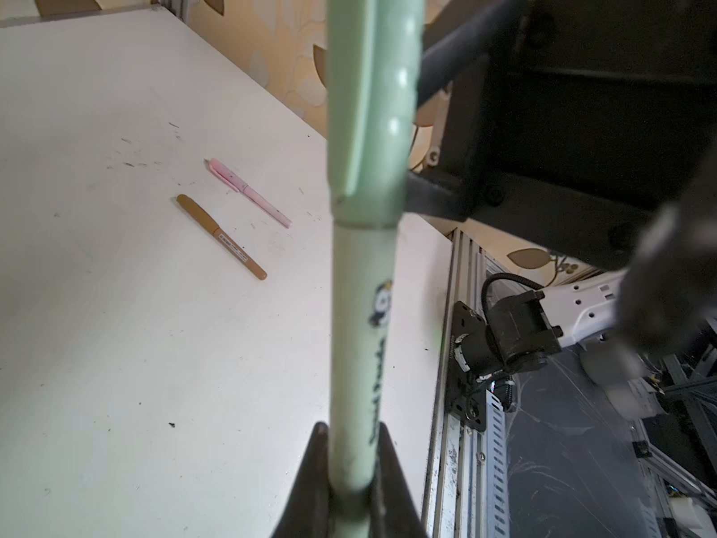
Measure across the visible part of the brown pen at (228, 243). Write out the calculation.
Real size ≈ 14.1 cm
Opposite edges: (178, 195), (265, 278)
Apparent size = √((265 - 178)² + (278 - 195)²) = 120 px
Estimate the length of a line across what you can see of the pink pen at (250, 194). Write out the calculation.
Real size ≈ 13.9 cm
Opposite edges: (209, 161), (289, 226)
Apparent size = √((289 - 209)² + (226 - 161)²) = 103 px
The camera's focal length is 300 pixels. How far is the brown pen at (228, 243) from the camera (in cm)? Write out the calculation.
Depth = focal length × real size / apparent size = 300 × 14.1 / 120 = 35.2 cm
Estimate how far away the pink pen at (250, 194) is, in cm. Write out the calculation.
Depth = focal length × real size / apparent size = 300 × 13.9 / 103 = 40.5 cm
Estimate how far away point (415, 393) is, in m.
0.41
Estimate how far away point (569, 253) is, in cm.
10.3
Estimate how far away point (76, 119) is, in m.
0.35
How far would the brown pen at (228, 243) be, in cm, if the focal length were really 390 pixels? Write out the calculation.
Depth = focal length × real size / apparent size = 390 × 14.1 / 120 = 45.8 cm
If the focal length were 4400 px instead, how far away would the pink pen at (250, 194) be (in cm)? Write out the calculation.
Depth = focal length × real size / apparent size = 4400 × 13.9 / 103 = 593.8 cm
